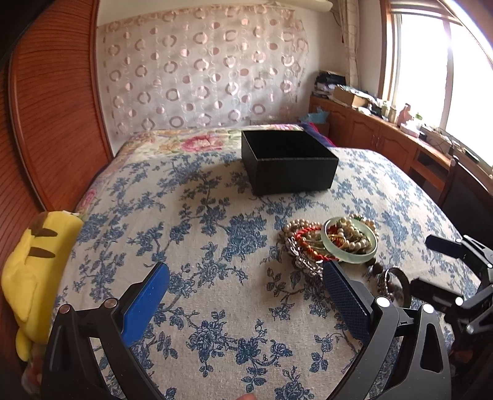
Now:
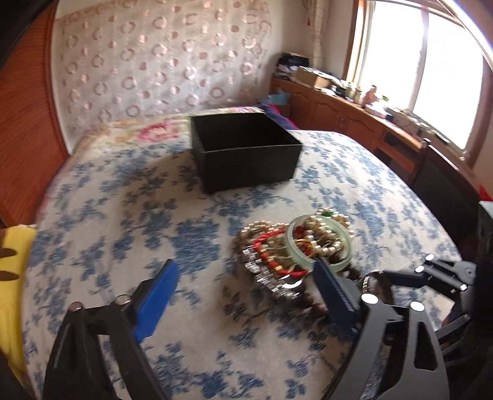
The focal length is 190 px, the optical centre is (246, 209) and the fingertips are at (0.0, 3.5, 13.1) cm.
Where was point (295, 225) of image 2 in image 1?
[330, 223]
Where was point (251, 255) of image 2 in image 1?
[293, 243]
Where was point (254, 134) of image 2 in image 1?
[297, 148]
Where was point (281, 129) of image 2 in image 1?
[320, 145]
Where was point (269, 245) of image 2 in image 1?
[308, 238]
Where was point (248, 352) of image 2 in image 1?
[282, 324]
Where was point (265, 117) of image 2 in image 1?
[306, 134]
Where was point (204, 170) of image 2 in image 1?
[256, 175]
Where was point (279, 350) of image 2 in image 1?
[309, 324]
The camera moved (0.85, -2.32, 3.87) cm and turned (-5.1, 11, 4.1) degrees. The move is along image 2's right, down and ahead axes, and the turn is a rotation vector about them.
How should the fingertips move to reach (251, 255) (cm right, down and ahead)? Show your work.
Match in image 1: (293, 243)
Lens distortion: small
With the camera's turn undone = (293, 243) rotated by (5.1, -11, -4.1) degrees = (257, 223)
Parallax in y = 223 - 255 = -32 px
Pixels from centre = 223 - 209 = 14 px
Depth = (focal length × move down - pixels from centre × move ahead) / parallax = (190 × (-2.32) - 14 × 3.87) / (-32) = (-440.8 - 54.18) / (-32) = -494.98 / (-32) = 15.5 cm
Right of the camera = (x - centre x) × depth / focal length = (251 - 246) × 15.5 / 190 = 0.4 cm
Down from the camera = (y - centre y) × depth / focal length = (255 - 209) × 15.5 / 190 = 3.8 cm
From the fingertips = (right, down, depth) - fingertips = (0.4, 3.8, 15.5) - (0.0, 3.5, 13.1) = (0.4, 0.3, 2.4) cm
Between the fingers? no
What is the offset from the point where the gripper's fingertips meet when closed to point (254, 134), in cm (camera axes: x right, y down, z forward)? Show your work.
Match in image 1: (297, 148)
Lens distortion: small
With the camera's turn undone = (297, 148) rotated by (5.1, -11, -4.1) degrees = (255, 129)
Parallax in y = 129 - 134 = -5 px, too small to triangulate
Estimated depth ≈ 31.2 cm
Right of the camera ≈ 1.4 cm
Down from the camera ≈ -13.1 cm
From the fingertips = (right, down, depth) - fingertips = (1.4, -13.1, 31.2) - (0.0, 3.5, 13.1) = (1.4, -16.6, 18.1) cm
Between the fingers? no
